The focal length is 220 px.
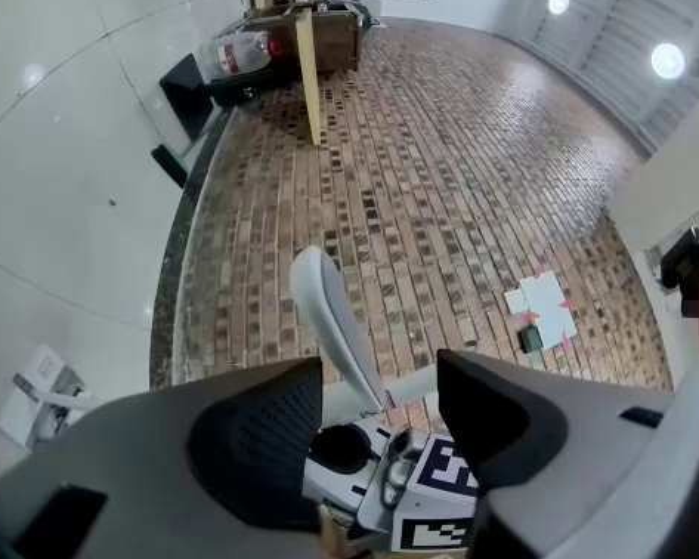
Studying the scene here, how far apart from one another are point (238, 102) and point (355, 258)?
1.535m

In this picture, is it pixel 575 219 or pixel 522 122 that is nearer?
pixel 575 219

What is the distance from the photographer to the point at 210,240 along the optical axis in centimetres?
89.5

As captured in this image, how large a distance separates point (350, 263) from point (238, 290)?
43.3 centimetres

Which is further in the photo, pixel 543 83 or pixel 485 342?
pixel 543 83

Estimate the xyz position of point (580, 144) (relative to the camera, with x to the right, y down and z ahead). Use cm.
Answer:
(196.3, -111.3, 108.3)

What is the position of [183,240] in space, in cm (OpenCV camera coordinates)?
(-73.9, -15.1, 88.5)

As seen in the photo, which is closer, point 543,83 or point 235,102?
point 235,102

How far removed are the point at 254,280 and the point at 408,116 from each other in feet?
4.316

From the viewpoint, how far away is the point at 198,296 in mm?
812

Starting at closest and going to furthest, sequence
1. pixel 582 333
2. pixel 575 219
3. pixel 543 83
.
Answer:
pixel 582 333 < pixel 575 219 < pixel 543 83

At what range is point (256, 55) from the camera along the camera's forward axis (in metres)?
0.925

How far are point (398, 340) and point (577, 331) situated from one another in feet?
2.570

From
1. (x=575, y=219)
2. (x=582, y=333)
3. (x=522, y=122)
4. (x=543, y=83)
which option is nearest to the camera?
(x=582, y=333)

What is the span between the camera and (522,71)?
5.433 ft

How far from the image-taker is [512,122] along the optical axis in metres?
1.158

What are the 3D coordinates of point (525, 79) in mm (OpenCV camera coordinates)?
(2107, -2429, 1544)

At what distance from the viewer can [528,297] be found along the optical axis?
728mm

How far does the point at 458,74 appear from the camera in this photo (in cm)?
145.3

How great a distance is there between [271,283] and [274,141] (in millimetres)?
847

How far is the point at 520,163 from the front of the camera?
992mm

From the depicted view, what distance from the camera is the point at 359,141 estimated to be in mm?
1075

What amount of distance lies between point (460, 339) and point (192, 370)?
945mm
